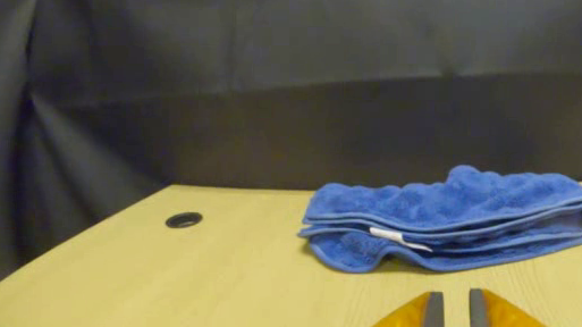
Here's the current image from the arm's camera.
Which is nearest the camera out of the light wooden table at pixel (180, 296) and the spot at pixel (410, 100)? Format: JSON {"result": "light wooden table at pixel (180, 296)"}
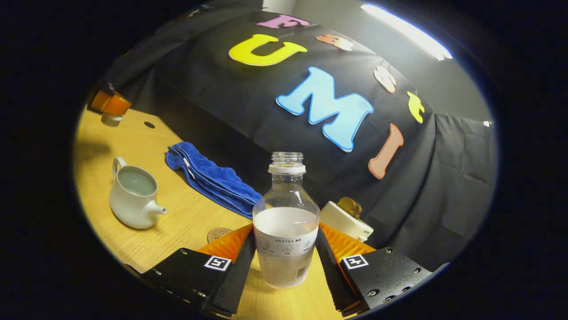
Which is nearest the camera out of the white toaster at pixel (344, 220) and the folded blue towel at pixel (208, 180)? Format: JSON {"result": "folded blue towel"}
